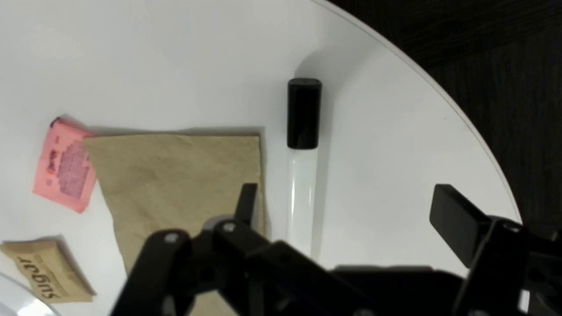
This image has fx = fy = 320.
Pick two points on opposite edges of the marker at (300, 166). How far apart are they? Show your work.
Actual size ≈ 1.7 cm
Endpoints: (288, 166), (316, 167)
Size in pixels = √((316 − 288)² + (167 − 166)²) = 28 px
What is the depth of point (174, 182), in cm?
20.4
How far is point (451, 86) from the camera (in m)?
0.839
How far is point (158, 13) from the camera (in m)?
0.161
